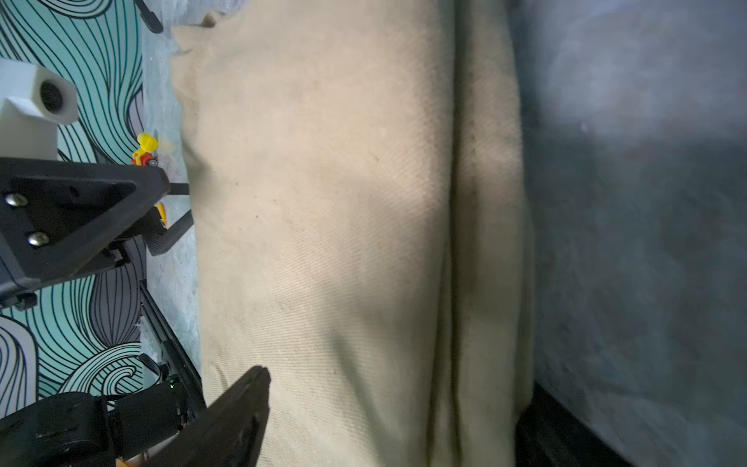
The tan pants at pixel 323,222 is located 5.8 cm from the end effector's fingertips.
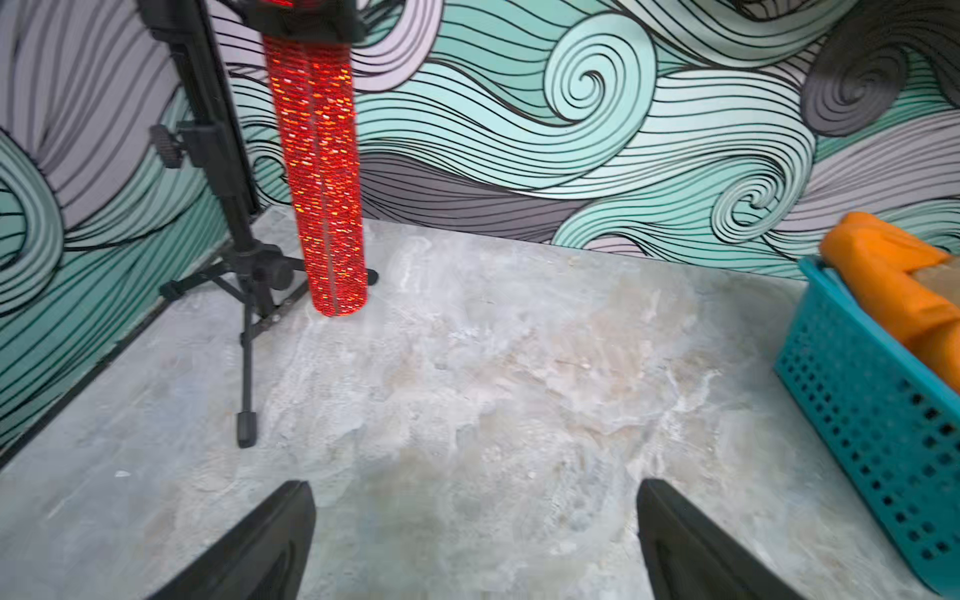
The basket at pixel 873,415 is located 33.8 cm from the end effector's fingertips.
